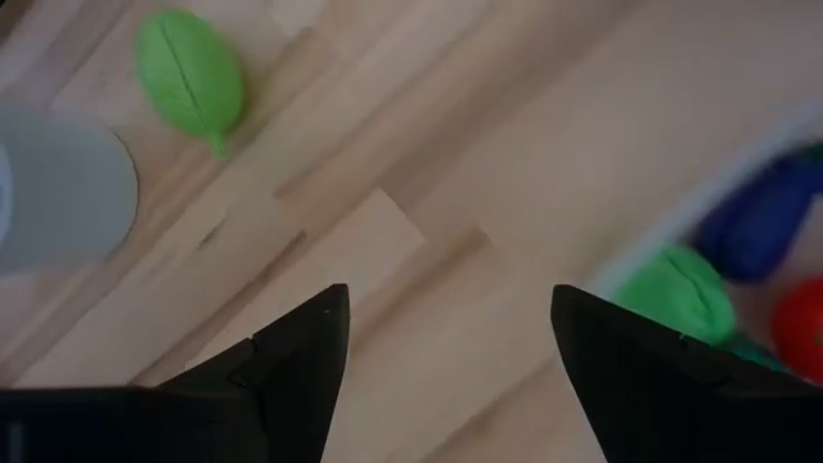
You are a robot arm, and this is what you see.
(1) If the light green toy fruit at pixel (187, 63) is pushed straight away from the red tomato at pixel (799, 313), which way does the light green toy fruit at pixel (187, 63) slide in the image, left or right?
Solution: Left
(2) Is the light green toy fruit at pixel (187, 63)'s center x pixel coordinate less than the red tomato at pixel (799, 313)'s?
Solution: Yes
